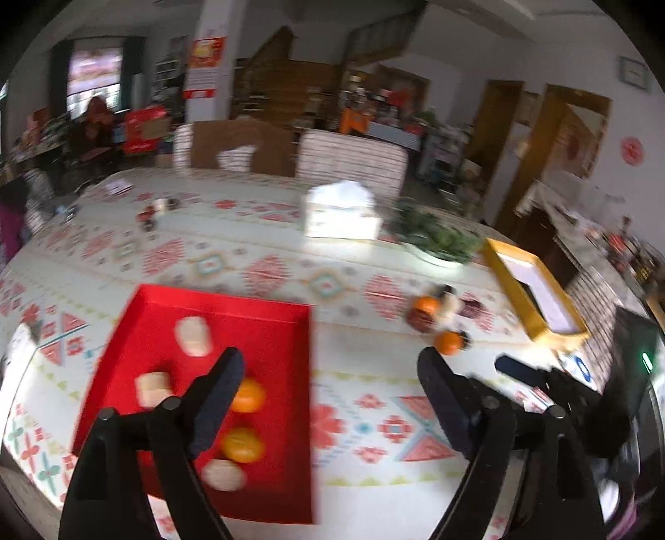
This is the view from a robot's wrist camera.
In this image, the depth of the spot at pixel (513, 296) is roughly 445 mm.
The estimated depth of the spot at pixel (203, 261) from the camera is 373 mm.
The segment joining the spot at pixel (486, 245) and the spot at pixel (330, 95) has a length of 3450 mm.
The real-world distance between the spot at pixel (169, 303) and the spot at pixel (126, 361) is approximately 100 mm.
From the lens, the spot at pixel (221, 89) is about 1840 mm away.
Between the spot at pixel (330, 95) and the spot at pixel (169, 303), the one that lies farther from the camera is the spot at pixel (330, 95).
As far as I can tell, the spot at pixel (486, 245) is 565 mm from the camera.
